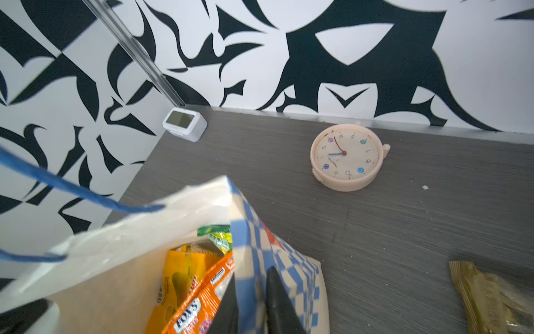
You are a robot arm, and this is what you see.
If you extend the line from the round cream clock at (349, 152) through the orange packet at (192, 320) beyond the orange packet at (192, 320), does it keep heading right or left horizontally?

left

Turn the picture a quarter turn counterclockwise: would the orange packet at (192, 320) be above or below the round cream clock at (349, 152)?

below

